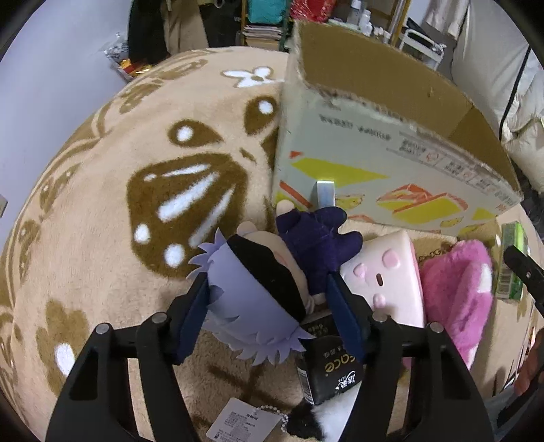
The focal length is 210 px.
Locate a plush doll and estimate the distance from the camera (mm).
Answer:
[269,272], 105 mm

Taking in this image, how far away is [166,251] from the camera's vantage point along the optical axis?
0.15 meters

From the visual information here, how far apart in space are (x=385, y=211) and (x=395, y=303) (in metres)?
0.08

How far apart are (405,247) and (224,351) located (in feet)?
0.46

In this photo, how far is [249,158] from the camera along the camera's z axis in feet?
0.61

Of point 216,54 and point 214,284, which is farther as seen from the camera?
point 216,54

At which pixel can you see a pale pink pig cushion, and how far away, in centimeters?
(388,275), 10.8 centimeters

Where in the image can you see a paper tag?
(245, 425)

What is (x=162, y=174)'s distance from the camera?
166 millimetres

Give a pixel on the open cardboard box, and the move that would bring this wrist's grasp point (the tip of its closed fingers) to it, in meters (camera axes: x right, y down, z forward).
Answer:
(381, 160), offset (0.058, -0.067, -0.036)

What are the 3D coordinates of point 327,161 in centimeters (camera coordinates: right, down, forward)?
(3.0, -3.1, 10.3)

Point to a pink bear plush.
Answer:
(456, 292)

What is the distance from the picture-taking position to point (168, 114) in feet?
0.67

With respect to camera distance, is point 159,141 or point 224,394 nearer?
point 224,394

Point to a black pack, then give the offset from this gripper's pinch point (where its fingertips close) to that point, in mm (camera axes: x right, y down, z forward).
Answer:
(326,371), offset (37, 60, -26)

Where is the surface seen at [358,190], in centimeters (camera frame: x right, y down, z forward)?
(5.8, -2.0, 12.6)

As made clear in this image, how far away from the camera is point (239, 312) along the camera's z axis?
0.10m

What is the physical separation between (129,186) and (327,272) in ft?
0.58

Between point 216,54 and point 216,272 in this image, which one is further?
point 216,54

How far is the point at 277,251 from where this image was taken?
0.11 metres

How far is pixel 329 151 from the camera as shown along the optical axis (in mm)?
95

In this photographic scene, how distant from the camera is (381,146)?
0.08 meters

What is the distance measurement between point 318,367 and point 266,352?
3.6 centimetres
